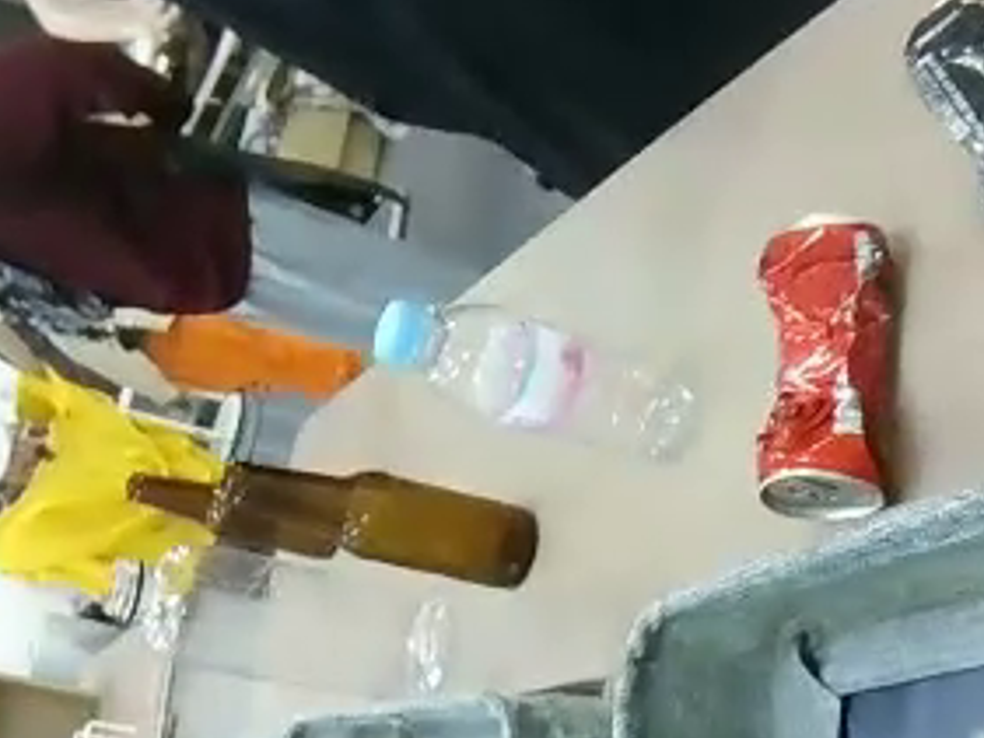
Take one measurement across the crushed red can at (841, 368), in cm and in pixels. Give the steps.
Real span ≈ 4.7 cm
Edge pixels: (780, 367), (892, 370)
Span in the image = sqrt((892 - 780)^2 + (370 - 367)^2) = 112 px
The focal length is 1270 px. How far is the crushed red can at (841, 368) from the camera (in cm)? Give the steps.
Distance = focal length * real span / span in the image = 1270 * 4.7 / 112 = 53.3 cm
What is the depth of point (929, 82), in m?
0.467
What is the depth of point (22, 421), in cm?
233.0
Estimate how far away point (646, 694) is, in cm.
48.4
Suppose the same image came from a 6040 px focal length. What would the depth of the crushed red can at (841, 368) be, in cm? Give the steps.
Distance = focal length * real span / span in the image = 6040 * 4.7 / 112 = 253.5 cm
